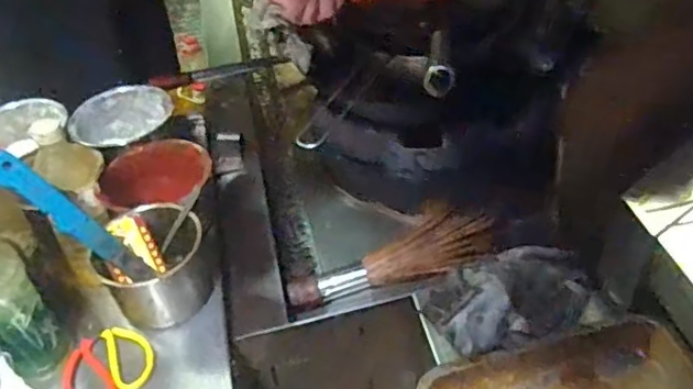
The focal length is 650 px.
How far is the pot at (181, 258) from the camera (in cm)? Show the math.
Opposite edges: (90, 264), (217, 264)
True size across the view ≈ 15.4 cm
Size in the image = 217 − 90 = 127 px
Depth = focal length × true size / size in the image = 650 × 15.4 / 127 = 78.8 cm
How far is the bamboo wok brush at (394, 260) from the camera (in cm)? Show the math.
Opposite edges: (290, 304), (488, 215)
True size across the view ≈ 28.2 cm
Size in the image = √((488 − 290)² + (304 − 215)²) = 217 px
Depth = focal length × true size / size in the image = 650 × 28.2 / 217 = 84.5 cm
